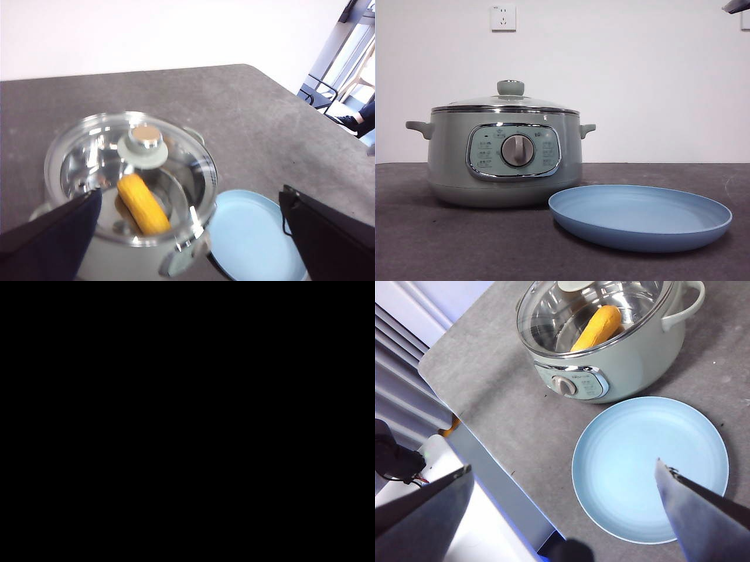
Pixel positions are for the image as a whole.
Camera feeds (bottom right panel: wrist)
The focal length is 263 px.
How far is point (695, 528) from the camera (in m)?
0.10
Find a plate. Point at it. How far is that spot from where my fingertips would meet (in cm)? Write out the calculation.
Where the fingertips would meet: pixel (566, 471), depth ≈ 13.4 cm
Plate: pixel (650, 468), depth ≈ 35.9 cm
Forward = object depth − fingertip depth = 35.9 − 13.4 = 22.5 cm
Right of the fingertips ≈ 11.3 cm
Down from the fingertips ≈ 3.9 cm
Total distance = √(forward² + right² + down²) = √(22.5² + 11.3² + 3.9²) = 25.5 cm
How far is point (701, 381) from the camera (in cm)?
39.6
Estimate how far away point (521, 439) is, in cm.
48.1
